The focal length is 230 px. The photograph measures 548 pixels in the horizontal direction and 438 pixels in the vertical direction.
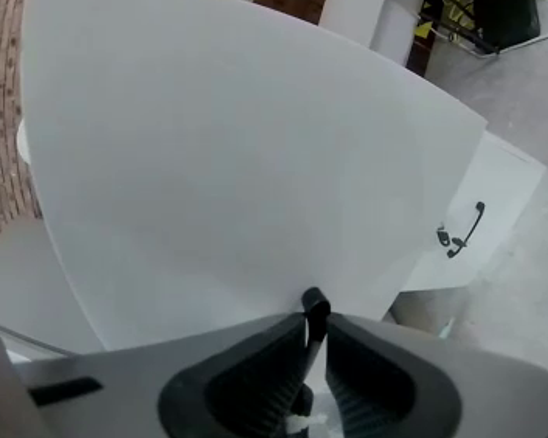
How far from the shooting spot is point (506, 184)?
11.03 inches

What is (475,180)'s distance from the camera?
272 millimetres

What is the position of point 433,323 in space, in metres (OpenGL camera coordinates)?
(0.434, -0.305, -0.539)

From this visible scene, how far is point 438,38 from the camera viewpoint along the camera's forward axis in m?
0.543

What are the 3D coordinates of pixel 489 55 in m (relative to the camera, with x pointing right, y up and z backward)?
(0.550, 0.428, -0.369)

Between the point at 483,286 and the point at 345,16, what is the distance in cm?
75.3

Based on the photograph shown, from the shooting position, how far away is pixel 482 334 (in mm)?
387

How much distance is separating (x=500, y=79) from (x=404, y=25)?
380 millimetres

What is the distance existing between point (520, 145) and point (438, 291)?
1.415 feet

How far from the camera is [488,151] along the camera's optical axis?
0.246m

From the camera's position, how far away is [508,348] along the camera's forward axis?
0.315 meters

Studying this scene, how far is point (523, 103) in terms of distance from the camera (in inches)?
12.10

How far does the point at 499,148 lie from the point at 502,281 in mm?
314

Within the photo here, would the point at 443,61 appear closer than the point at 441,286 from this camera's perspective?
No

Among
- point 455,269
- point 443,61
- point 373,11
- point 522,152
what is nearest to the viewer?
point 522,152

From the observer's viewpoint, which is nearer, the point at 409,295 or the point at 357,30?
the point at 357,30

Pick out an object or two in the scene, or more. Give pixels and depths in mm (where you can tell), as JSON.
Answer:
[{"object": "broad white panel", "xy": [219, 145]}, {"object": "black handle", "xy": [472, 227], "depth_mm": 303}]

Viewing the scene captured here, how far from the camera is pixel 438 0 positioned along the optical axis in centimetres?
48.7
